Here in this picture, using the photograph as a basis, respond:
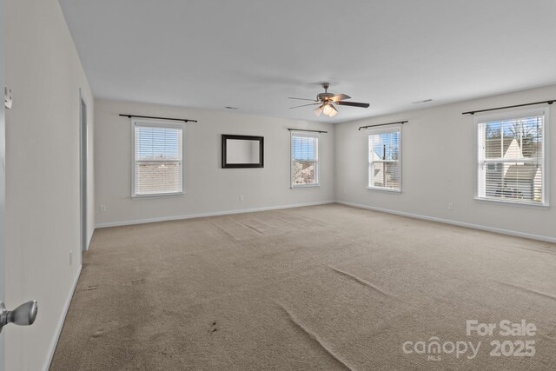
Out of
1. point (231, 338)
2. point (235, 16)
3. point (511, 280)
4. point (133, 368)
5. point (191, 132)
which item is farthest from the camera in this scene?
point (191, 132)

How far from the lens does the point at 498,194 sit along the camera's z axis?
16.6 ft

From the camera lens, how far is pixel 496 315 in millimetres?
2303

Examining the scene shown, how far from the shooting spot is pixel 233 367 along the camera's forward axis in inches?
67.6

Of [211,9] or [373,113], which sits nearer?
[211,9]

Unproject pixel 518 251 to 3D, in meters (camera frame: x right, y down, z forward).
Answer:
(3.37, 0.93, 3.95)

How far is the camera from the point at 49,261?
1856mm

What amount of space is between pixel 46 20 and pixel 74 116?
1.22 meters

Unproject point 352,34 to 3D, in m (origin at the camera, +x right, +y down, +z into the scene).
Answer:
(0.72, -1.48, 2.74)

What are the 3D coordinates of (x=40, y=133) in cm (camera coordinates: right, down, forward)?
(-141, -31, 166)

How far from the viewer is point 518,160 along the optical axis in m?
4.76

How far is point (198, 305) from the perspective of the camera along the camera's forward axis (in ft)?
8.12

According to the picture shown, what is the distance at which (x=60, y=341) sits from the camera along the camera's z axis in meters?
1.96

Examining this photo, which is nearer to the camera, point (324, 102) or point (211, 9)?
point (211, 9)

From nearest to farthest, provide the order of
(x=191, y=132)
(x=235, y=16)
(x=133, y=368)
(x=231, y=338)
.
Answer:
(x=133, y=368)
(x=231, y=338)
(x=235, y=16)
(x=191, y=132)

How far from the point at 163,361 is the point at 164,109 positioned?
5232 millimetres

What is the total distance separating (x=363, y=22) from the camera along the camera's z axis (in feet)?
8.26

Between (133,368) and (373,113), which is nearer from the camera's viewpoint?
(133,368)

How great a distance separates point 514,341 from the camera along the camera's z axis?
6.53ft

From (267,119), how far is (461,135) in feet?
14.2

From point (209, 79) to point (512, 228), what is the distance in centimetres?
561

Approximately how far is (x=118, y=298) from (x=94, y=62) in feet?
9.38

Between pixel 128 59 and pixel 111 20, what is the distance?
96 centimetres
